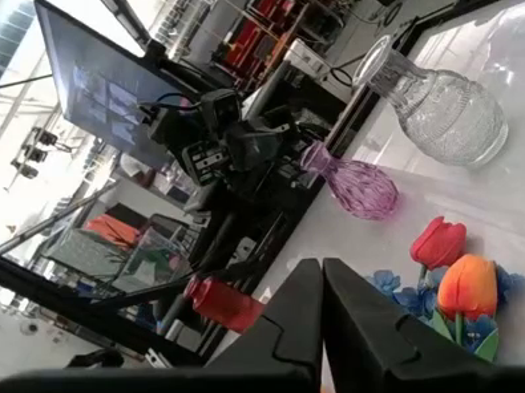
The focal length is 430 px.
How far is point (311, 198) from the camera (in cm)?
75.6
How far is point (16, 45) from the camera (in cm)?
324.9
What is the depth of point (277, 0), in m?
4.123
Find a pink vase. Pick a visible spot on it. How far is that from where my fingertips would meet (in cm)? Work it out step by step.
Where the fingertips would meet: pixel (321, 278), depth ≈ 10.9 cm
Pink vase: pixel (364, 190), depth ≈ 46.2 cm
Ahead = object depth - fingertip depth = 46.2 - 10.9 = 35.3 cm
Right of the fingertips ≈ 8.1 cm
Down from the fingertips ≈ -3.4 cm
Distance = √(ahead² + right² + down²) = √(35.3² + 8.1² + (-3.4)²) = 36.4 cm
